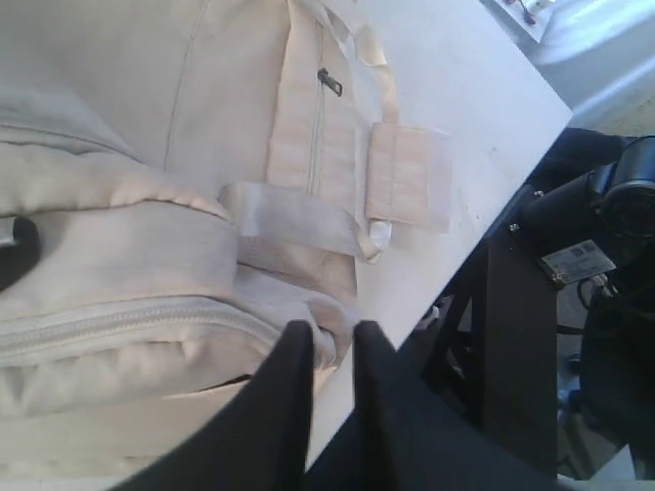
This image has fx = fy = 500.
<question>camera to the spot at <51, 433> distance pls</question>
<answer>about 0.260 m</answer>
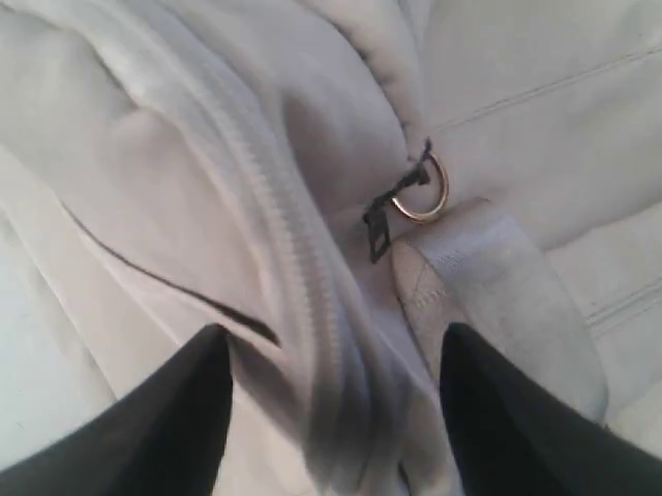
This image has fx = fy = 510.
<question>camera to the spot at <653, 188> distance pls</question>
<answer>about 0.254 m</answer>
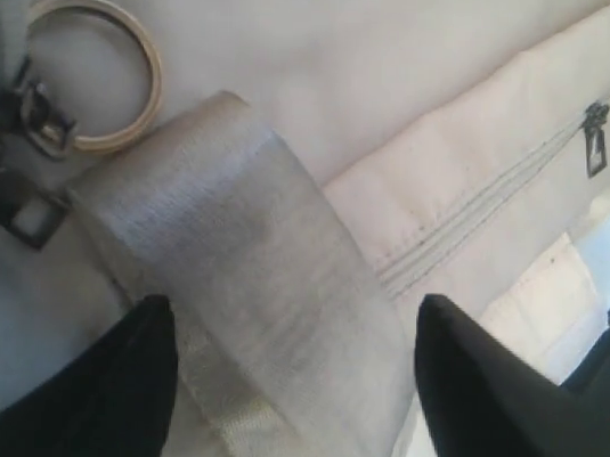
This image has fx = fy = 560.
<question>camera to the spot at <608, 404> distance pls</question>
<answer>about 0.442 m</answer>
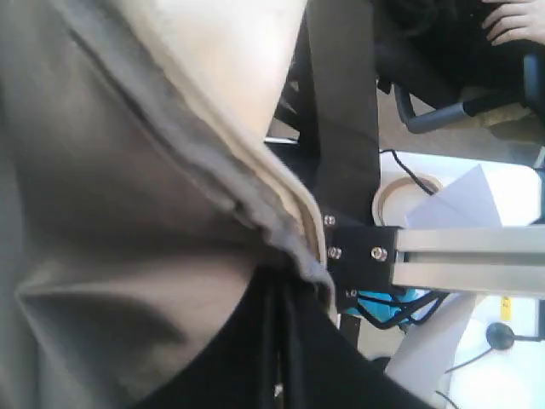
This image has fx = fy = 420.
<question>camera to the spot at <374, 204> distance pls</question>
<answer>about 0.537 m</answer>
